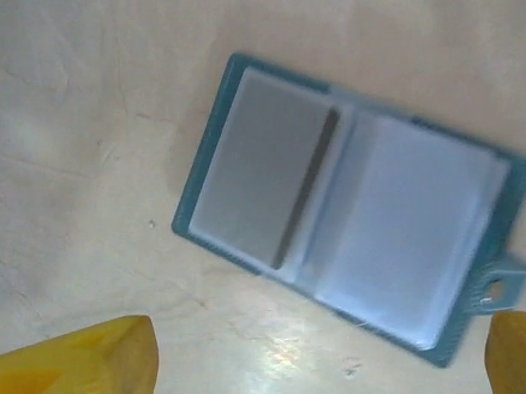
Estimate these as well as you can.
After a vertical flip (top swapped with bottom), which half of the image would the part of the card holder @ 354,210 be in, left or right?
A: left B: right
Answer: B
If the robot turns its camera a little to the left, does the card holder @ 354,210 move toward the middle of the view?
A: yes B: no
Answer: B
